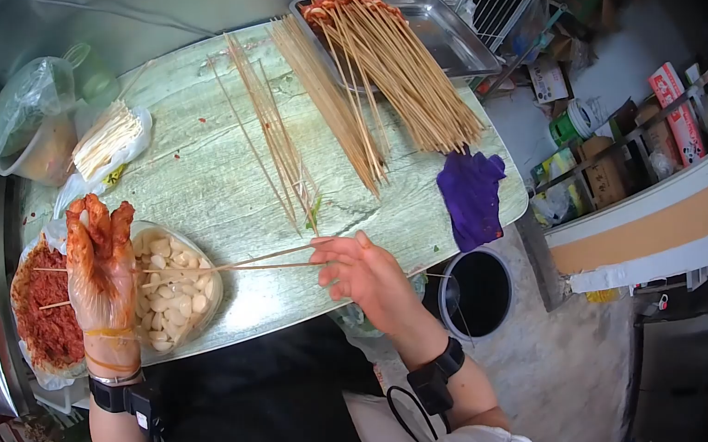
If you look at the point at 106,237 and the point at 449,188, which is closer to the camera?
the point at 106,237

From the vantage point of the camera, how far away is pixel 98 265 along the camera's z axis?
0.195m

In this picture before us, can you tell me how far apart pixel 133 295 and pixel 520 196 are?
0.597 metres

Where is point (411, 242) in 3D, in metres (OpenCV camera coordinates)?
(0.081, 0.031, 0.395)

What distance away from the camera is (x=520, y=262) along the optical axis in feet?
3.473

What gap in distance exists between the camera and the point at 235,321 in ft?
1.063

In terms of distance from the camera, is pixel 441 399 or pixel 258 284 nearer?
pixel 441 399

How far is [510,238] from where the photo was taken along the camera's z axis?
1065 mm

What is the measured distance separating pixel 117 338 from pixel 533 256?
4.507ft

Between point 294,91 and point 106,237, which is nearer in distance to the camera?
point 106,237

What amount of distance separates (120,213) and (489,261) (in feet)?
3.176

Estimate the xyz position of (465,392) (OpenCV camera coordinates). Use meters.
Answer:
(0.142, 0.205, 0.280)

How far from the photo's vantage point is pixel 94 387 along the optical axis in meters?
0.161

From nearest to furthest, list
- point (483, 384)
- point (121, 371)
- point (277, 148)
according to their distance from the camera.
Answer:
point (121, 371) < point (483, 384) < point (277, 148)

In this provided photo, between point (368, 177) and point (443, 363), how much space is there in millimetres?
266

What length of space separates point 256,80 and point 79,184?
1.146ft

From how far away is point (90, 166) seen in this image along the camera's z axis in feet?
0.954

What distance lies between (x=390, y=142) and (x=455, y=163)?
10.9 centimetres

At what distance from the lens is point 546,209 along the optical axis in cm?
135.3

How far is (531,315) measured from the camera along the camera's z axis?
1.047 metres

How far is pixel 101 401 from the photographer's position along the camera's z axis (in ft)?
0.524

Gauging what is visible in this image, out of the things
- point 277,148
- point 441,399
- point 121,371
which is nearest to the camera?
point 121,371

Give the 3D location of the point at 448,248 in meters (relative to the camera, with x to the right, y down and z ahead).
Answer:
(0.142, 0.040, 0.407)
